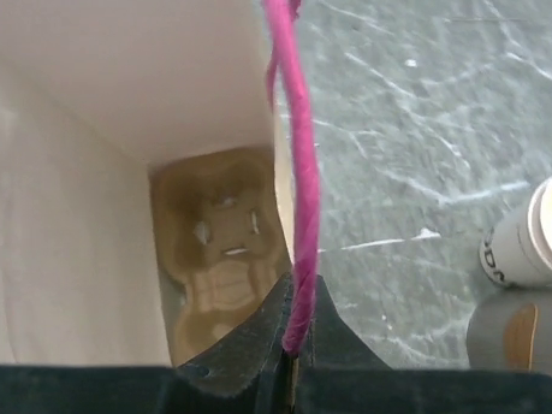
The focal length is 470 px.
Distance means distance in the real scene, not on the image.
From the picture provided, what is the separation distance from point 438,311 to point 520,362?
99 millimetres

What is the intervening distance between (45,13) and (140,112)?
0.090 m

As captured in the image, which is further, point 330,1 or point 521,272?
point 330,1

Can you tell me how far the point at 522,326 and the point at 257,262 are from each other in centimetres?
21.4

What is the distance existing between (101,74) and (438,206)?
1.062 feet

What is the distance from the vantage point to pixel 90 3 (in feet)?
0.715

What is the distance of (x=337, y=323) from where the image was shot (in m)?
0.101

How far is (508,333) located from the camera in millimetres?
363

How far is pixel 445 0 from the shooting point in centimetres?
49.8

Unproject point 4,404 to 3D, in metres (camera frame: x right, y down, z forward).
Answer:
(-0.019, 0.014, 0.034)

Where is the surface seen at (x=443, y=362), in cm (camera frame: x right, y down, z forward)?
(15.6, 14.6, 42.4)

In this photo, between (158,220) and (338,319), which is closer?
(338,319)

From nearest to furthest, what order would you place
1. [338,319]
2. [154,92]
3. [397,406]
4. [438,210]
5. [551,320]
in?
[397,406] → [338,319] → [154,92] → [551,320] → [438,210]

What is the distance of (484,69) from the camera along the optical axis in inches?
19.14

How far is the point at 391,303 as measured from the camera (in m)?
0.431

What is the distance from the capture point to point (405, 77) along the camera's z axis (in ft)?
1.564

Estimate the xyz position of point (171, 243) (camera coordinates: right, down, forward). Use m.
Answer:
(-0.082, 0.029, 0.383)

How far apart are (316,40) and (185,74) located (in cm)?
23.5

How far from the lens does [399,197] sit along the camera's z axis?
45.2 cm

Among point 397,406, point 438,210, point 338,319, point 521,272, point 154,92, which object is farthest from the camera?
point 438,210

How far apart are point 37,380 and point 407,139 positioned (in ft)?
1.513

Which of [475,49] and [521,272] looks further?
[475,49]

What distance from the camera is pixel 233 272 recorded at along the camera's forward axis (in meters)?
0.386
